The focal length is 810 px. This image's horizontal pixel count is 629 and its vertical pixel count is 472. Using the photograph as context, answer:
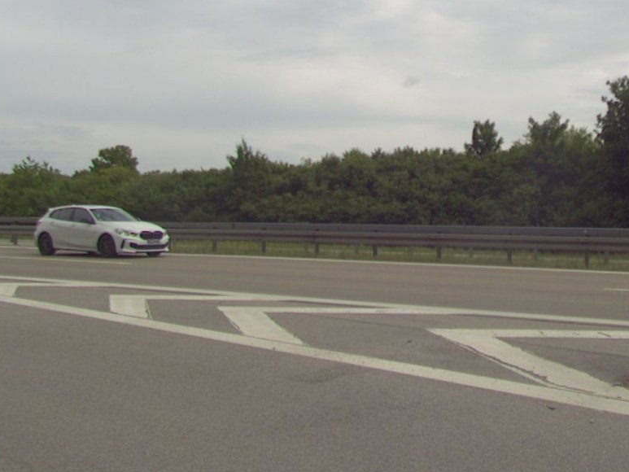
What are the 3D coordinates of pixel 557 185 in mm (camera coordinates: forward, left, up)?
(41865, -12951, 2594)

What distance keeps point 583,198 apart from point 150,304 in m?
31.6

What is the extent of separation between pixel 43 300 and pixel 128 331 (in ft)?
12.4

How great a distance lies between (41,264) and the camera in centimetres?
2167

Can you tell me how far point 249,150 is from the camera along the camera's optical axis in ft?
170

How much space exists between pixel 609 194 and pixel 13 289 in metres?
30.7

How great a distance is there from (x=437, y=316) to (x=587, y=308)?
88.8 inches

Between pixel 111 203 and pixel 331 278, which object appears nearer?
pixel 331 278

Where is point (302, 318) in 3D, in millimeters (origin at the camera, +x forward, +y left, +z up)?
(10434, 125, -1009)

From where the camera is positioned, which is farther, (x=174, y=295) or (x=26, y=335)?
(x=174, y=295)

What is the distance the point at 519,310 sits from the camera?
10.8 meters

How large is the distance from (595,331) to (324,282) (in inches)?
279

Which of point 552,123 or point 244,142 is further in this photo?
point 244,142

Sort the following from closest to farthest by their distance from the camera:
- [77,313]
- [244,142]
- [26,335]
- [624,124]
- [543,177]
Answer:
[26,335], [77,313], [624,124], [543,177], [244,142]

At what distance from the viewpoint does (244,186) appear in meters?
51.6

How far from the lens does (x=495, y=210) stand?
133 ft

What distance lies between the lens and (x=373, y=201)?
4653 cm

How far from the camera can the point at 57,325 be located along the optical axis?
1043 centimetres

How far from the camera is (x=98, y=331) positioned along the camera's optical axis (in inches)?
390

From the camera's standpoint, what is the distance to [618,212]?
37.2 metres

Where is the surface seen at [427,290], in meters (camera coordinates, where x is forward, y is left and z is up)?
(13.76, -1.95, -0.91)

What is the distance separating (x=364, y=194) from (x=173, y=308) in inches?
1385

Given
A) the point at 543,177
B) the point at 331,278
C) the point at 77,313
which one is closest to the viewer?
the point at 77,313
